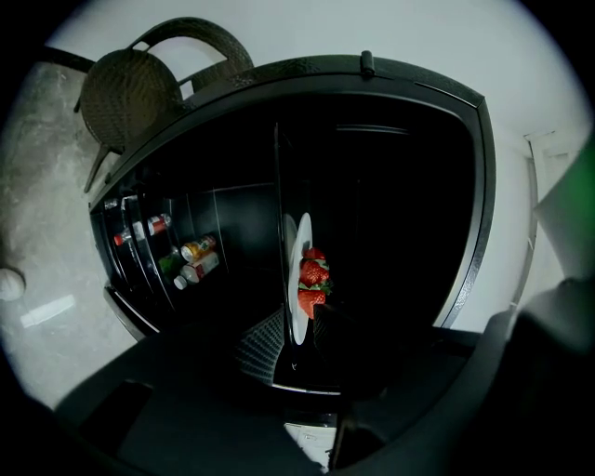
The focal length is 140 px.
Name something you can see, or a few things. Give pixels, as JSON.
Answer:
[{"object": "strawberries", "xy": [313, 277]}]

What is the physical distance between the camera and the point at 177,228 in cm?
47.5

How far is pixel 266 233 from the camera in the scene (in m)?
0.408

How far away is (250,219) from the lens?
15.85 inches

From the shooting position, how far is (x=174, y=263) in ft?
1.313

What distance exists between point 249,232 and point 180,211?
32.1 cm

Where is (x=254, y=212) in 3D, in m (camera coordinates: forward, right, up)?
(0.394, -0.128, 0.072)

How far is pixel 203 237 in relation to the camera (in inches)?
16.78

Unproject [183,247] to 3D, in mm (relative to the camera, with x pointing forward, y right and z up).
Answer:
(366, -358, -33)

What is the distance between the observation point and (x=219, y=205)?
1.338 feet

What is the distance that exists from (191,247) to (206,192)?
0.604 feet

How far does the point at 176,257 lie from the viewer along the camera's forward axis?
396mm

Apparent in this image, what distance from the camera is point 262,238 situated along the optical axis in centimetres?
41.4
